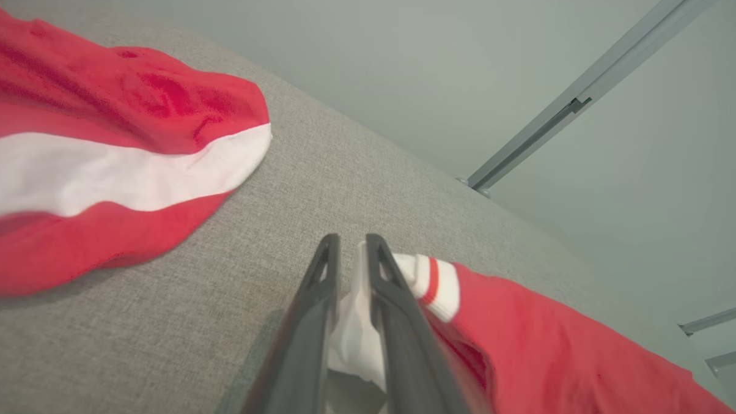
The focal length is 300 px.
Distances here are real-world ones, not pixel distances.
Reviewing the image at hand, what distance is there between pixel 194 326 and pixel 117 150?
0.088 metres

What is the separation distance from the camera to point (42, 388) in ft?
0.283

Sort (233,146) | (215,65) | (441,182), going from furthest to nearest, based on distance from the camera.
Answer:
1. (441,182)
2. (215,65)
3. (233,146)

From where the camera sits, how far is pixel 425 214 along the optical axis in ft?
0.840

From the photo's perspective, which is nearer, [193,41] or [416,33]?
[193,41]

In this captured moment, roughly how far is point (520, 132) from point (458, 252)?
439 millimetres

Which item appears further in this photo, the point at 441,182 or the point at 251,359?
the point at 441,182

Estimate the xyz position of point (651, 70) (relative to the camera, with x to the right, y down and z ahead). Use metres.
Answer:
(0.464, -0.223, 0.479)

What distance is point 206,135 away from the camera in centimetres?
16.3

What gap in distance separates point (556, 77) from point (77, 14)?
61.4 centimetres

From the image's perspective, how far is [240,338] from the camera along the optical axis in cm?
12.4

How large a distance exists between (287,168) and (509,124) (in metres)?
0.504

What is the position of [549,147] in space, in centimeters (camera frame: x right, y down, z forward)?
(36.0, -11.9, 60.2)

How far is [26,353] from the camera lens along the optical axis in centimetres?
8.8

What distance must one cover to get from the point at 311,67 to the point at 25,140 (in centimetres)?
47.3

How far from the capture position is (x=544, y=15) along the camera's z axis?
0.435m

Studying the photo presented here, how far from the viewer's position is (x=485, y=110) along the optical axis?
0.552 metres

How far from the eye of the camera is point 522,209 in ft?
2.387

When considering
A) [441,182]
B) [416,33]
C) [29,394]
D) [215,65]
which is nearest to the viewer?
[29,394]

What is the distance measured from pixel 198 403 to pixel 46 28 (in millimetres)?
172

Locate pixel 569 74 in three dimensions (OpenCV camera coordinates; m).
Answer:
(0.333, -0.220, 0.496)

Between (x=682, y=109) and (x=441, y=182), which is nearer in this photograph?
(x=441, y=182)

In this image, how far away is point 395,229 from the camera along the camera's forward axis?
0.720ft
